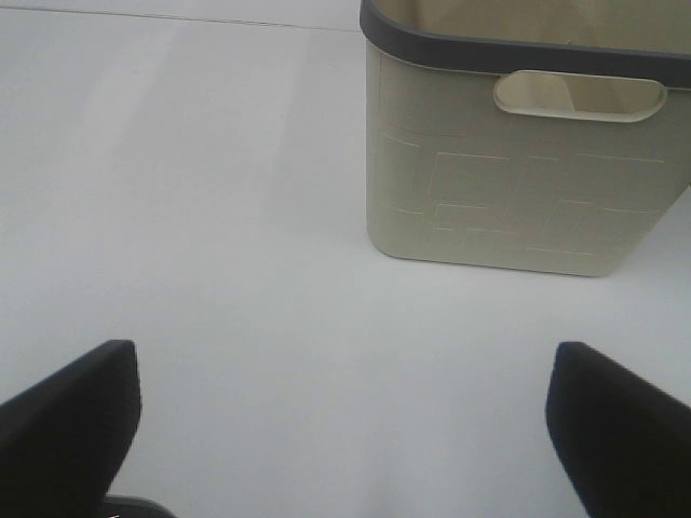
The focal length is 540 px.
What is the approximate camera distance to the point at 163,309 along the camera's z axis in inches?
16.04

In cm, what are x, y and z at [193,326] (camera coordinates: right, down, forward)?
(-11.2, 6.4, 39.9)

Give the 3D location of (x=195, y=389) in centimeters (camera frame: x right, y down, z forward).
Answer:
(-10.2, 10.1, 36.9)

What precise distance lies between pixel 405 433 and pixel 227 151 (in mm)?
310

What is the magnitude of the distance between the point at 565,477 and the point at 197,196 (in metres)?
0.358

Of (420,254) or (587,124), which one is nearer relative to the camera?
(587,124)

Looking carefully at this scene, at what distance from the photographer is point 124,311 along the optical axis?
15.96 inches

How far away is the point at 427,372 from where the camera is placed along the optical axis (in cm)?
38.4

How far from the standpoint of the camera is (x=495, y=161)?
34.5 centimetres

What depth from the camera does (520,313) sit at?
1.374ft

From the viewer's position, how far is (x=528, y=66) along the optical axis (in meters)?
0.293

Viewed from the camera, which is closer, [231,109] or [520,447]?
[520,447]

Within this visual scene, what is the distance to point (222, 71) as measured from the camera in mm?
603

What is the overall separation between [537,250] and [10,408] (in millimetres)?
386

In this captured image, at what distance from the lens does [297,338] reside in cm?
39.7

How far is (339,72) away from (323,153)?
135mm

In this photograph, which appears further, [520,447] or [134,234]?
[134,234]

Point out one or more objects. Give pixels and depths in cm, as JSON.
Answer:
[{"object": "beige basket", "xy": [518, 161], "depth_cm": 34.3}]
